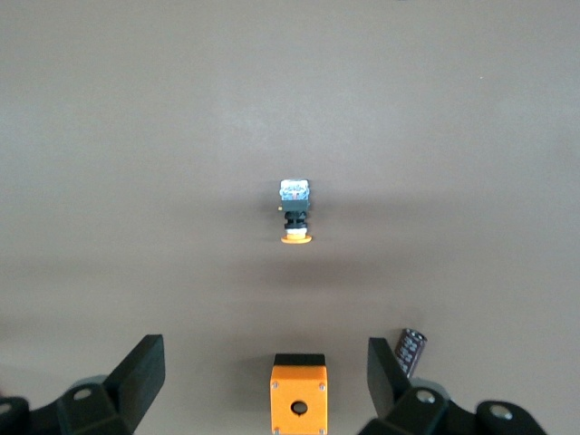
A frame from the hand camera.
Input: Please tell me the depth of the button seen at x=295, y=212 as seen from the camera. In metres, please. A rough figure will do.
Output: 0.44 m
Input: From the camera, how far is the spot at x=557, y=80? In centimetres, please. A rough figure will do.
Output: 42 cm
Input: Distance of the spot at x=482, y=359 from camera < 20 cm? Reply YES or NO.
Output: NO
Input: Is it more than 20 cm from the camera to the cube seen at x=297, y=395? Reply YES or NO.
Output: YES
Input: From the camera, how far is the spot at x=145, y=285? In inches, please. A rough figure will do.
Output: 19 in
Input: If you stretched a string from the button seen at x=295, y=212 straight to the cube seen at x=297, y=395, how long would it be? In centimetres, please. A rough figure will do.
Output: 23 cm
